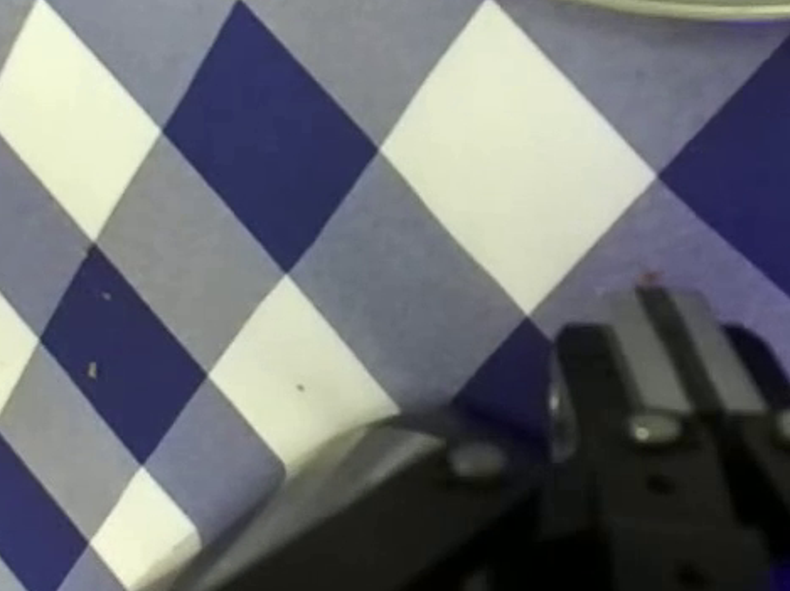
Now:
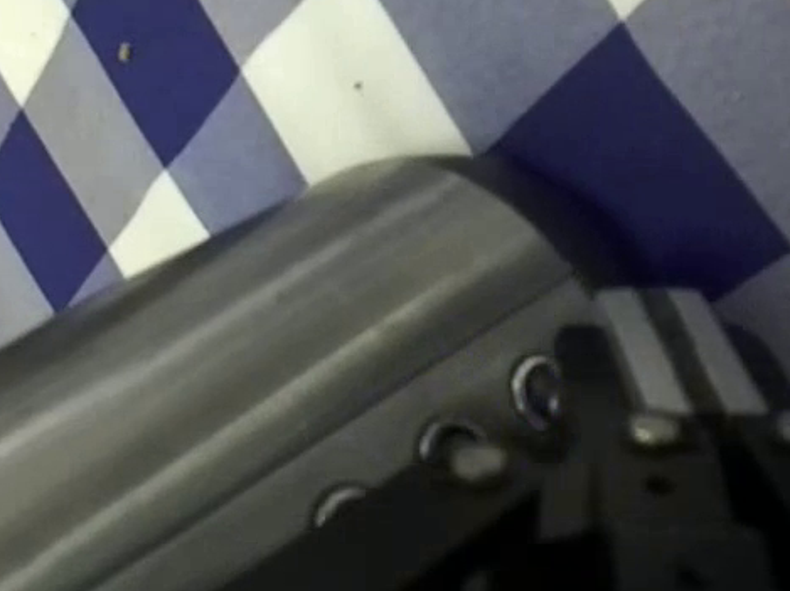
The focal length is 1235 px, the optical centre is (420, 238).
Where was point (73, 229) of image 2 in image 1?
[53, 528]
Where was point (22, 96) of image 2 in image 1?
out of view
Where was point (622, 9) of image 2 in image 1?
[526, 307]
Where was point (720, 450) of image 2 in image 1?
on the gripper
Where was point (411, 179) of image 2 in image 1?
[380, 471]
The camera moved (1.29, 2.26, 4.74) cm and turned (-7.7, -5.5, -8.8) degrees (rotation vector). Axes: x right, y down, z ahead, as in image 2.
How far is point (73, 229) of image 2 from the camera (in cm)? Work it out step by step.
Same point in image 1: (53, 528)
Lens distortion: small
Without the rotation = (53, 528) rotated by (7.7, 5.5, 8.8) degrees = (159, 305)
Parallax in x = 159 - 73 = 86 px
Pixels from centre = 159 - 420 = -261 px
Depth = (focal length * move right - pixels from centre * move ahead) / parallax = (1235 * 1.29 - (-261) * 4.74) / 86 = (1593.15 - (-1237.14)) / 86 = 2830.29 / 86 = 32.9 cm
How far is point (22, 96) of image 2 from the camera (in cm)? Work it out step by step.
Same point in image 1: out of view, so can't triangulate
Depth by eye ≈ 32.4 cm
